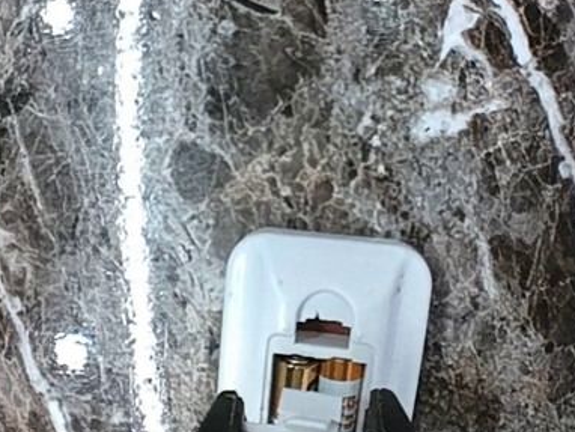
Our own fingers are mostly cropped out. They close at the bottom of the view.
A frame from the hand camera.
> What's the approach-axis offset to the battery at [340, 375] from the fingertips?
Around 1.6 cm
